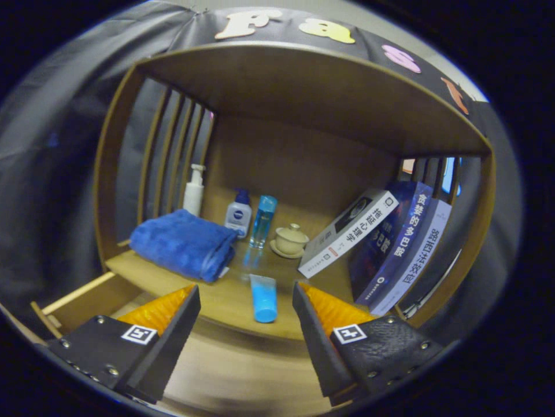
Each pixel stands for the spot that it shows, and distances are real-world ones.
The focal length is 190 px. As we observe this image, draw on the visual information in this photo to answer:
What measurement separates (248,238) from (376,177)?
1.257 ft

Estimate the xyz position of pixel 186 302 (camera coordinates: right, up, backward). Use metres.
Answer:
(-0.057, -0.071, -0.099)

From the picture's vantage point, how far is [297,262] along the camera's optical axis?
40.8 cm

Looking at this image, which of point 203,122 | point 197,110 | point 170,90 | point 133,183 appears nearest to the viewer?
point 170,90

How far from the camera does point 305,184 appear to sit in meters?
0.473

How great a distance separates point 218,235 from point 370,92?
374 mm

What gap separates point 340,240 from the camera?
31.9 centimetres

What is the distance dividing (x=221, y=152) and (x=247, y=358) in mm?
540

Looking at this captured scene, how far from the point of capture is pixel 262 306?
0.673ft

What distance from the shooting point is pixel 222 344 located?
22.6 centimetres

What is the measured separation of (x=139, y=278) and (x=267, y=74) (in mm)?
404

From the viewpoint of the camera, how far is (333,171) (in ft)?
1.504

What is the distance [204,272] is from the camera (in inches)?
9.42

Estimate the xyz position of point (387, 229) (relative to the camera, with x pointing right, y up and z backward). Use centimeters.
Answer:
(20.6, -4.1, -30.8)

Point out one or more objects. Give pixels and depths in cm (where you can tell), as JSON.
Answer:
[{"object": "clear blue bottle", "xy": [262, 220]}, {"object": "small blue tube", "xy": [263, 298], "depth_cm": 22.3}, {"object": "saucer", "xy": [278, 249], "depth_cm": 41.7}, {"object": "white-and-blue bottle", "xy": [238, 214], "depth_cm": 43.7}, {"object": "drawer", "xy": [78, 300]}, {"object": "white pump bottle", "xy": [193, 191], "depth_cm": 41.2}]

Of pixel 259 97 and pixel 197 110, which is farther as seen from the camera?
pixel 197 110

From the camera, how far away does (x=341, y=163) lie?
1.482 ft

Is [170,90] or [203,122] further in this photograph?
[203,122]
